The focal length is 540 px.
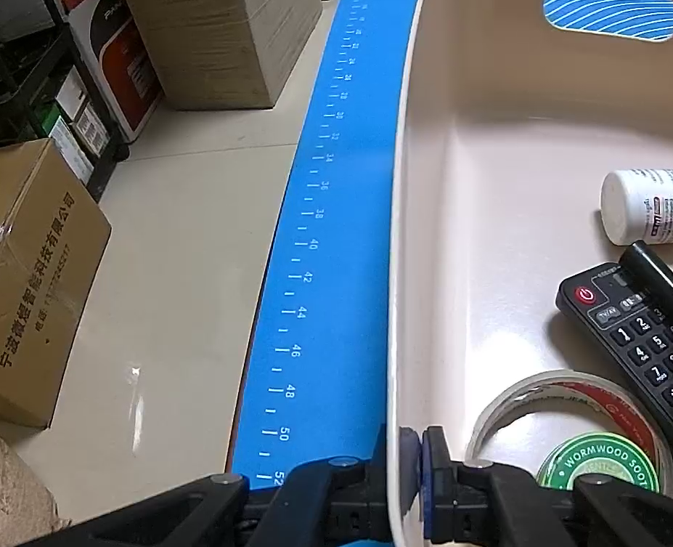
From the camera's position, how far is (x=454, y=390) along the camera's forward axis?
219 millimetres

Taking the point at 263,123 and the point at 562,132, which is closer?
the point at 562,132

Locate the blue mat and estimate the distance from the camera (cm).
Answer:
(310, 240), 28.3 cm

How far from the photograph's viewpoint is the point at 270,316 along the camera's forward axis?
261mm

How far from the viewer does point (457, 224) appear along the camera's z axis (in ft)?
0.876

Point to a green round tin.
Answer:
(600, 466)

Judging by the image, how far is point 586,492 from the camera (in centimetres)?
7.8

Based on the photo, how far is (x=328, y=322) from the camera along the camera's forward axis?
254mm

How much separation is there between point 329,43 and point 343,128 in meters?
0.102

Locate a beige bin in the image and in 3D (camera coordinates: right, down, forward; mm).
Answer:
(557, 74), at (125, -119, 283)

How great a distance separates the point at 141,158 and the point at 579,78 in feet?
3.118

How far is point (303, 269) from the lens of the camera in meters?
0.273

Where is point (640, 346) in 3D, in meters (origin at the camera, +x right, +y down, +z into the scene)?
(0.123, 0.028, 0.194)

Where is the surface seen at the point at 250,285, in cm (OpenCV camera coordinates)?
(-13.4, 1.8, 83.4)

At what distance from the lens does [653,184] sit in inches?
8.74

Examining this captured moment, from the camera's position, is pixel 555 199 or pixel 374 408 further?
pixel 555 199

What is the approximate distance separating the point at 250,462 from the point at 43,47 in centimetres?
88.9

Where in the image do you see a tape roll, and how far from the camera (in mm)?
(557,407), 208 mm

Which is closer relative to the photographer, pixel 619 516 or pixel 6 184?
pixel 619 516

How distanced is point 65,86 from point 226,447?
689mm

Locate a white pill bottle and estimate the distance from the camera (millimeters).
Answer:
(663, 206), 219 millimeters

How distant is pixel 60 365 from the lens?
0.789m
